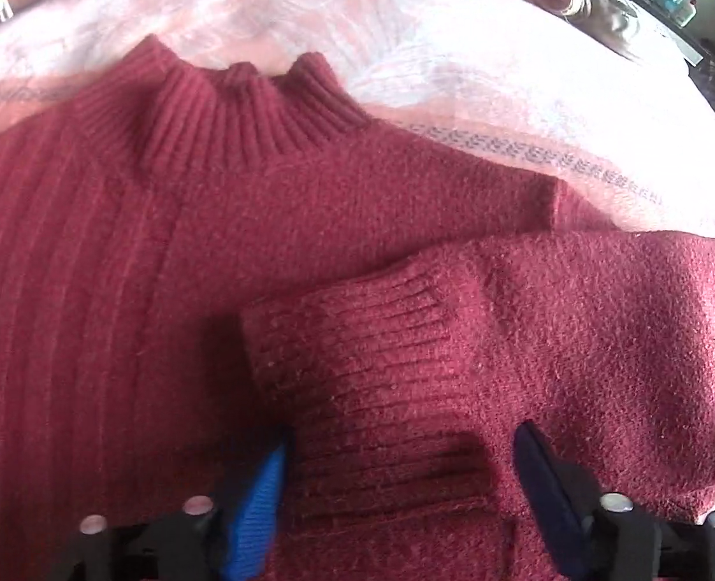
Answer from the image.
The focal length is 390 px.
1. Where in the image do you see the dark red knit sweater, and how far from the camera (in m)?
(88, 298), 0.11 meters
